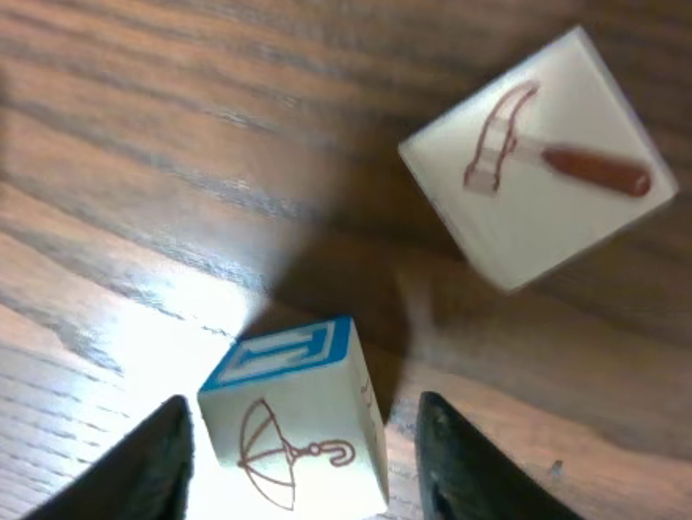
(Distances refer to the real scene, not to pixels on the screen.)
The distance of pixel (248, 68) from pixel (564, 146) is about 6.7 centimeters.
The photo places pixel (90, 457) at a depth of 13.0 centimeters.
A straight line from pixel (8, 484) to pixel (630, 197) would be 16.3 centimeters long.
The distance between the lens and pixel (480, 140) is 8.3 centimeters.
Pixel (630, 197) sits 8.3 centimeters from the camera.
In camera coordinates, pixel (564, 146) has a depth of 8.2 centimeters.
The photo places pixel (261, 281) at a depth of 11.9 centimeters.
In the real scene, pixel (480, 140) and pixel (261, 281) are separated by 6.0 centimeters, point to point.
